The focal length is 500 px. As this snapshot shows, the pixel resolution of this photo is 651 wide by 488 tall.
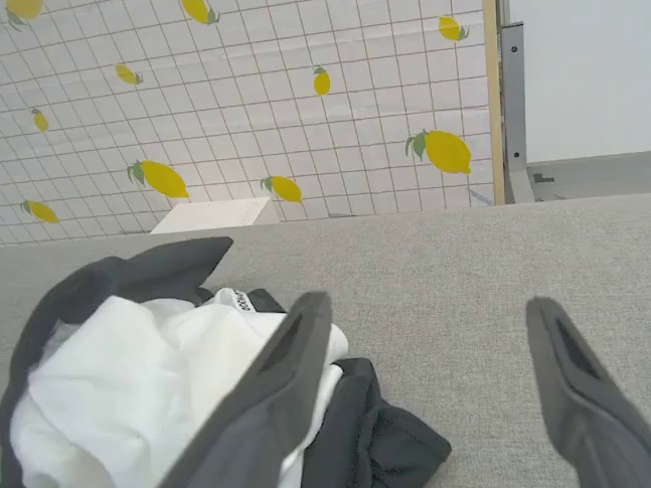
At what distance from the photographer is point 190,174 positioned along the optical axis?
42.38 inches

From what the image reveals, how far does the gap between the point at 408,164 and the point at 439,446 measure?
0.767 metres

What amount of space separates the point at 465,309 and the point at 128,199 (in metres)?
0.994

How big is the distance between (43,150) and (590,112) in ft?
3.725

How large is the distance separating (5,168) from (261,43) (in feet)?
2.205

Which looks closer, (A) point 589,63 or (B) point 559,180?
(A) point 589,63

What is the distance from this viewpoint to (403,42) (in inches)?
32.20

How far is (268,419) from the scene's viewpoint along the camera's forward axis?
0.270ft

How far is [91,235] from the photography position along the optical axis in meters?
1.228

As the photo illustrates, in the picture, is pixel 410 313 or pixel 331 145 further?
pixel 331 145

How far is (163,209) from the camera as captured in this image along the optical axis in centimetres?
115.0

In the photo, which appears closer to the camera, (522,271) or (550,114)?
(522,271)

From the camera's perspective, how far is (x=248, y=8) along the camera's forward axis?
85.5 cm

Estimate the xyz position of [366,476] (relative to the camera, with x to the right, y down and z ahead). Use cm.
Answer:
(1.9, 10.4, 21.8)

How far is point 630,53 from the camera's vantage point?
0.880m

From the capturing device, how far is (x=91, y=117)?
3.454ft

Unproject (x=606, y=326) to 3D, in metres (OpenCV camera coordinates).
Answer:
(0.165, 0.049, 0.269)
